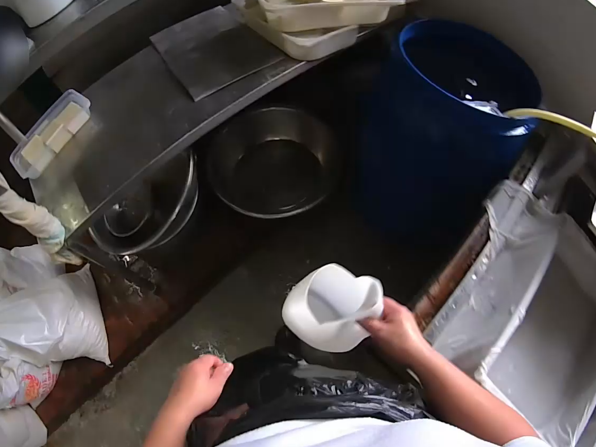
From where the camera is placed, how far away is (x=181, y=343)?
136.8cm

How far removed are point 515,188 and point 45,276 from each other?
1775 millimetres

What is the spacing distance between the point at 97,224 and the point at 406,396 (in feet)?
3.759

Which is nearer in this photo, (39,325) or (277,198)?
(39,325)

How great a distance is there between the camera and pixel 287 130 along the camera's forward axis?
1470 mm

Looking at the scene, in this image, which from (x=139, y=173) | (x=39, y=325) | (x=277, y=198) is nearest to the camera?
(x=139, y=173)

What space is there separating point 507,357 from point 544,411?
0.654 feet

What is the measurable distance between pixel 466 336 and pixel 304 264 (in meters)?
0.936

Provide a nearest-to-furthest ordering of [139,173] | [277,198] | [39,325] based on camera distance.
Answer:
[139,173] → [39,325] → [277,198]

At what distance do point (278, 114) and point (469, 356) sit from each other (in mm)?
1226

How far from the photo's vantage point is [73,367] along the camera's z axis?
3.785ft

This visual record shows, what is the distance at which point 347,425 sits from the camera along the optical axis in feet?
0.887

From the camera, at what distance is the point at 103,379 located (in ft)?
4.248

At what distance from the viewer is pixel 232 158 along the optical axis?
1.509 metres

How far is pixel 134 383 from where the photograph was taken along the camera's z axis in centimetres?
130.4

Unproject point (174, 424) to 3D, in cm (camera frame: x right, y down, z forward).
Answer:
(-18.6, 29.5, 39.4)

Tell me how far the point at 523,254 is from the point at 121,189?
106.3 centimetres

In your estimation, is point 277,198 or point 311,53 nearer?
point 311,53

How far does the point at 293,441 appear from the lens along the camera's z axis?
24.2 cm

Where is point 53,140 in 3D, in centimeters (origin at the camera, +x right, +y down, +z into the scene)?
(-78.3, -28.0, 80.8)

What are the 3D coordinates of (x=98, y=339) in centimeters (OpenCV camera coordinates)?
(-87.5, 48.7, 116.4)

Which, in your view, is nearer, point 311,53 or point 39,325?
point 311,53

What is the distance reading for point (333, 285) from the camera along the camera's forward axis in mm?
636
